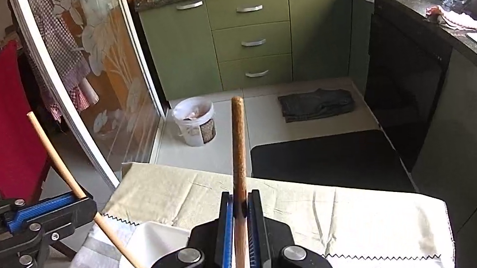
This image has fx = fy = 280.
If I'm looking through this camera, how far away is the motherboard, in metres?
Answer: Motherboard not found.
narrower than 0.4 m, the white bucket?
Answer: Yes.
